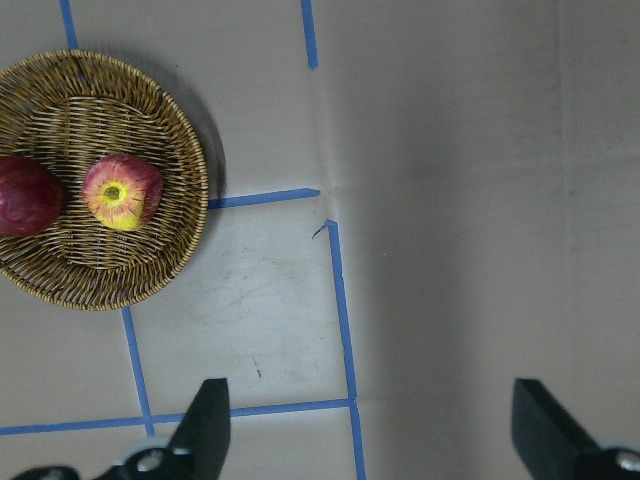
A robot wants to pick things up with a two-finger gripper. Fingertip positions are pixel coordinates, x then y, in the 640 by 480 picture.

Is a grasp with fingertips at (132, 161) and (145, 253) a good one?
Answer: No

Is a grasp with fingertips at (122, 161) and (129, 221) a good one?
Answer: No

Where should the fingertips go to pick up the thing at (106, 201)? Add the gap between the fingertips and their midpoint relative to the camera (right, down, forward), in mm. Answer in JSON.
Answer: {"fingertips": [[113, 146], [140, 237]], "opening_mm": 90, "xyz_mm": [-193, -45, 448]}

